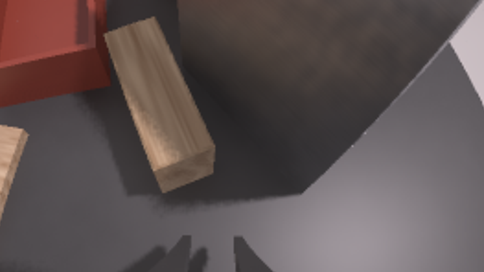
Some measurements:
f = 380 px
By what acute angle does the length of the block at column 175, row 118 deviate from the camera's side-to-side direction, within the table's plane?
~65°

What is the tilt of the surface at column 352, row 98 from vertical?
~0°

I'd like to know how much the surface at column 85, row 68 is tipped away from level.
~90°

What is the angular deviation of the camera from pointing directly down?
~23°

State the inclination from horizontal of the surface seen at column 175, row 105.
~0°

